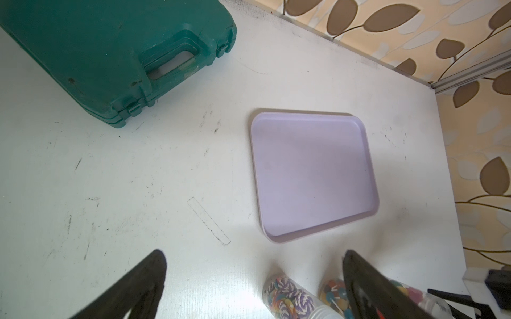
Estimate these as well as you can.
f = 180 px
Tell me the along-axis distance from the gripper's tips to the green plastic tool case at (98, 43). In centimeters, please. No need to be exact. Answer: around 18 centimeters
Tell me the along-axis distance from the gripper's tips to the lilac tray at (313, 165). In centimeters, please. No need to be exact. Answer: around 26 centimeters
In gripper terms, how much left/right and up/down until the tool tip points at the green plastic tool case (centimeters)? No need to be exact. Answer: left 18 centimeters; up 11 centimeters
Which way must you shift to be aligned with the lilac tray: left or right? Answer: right
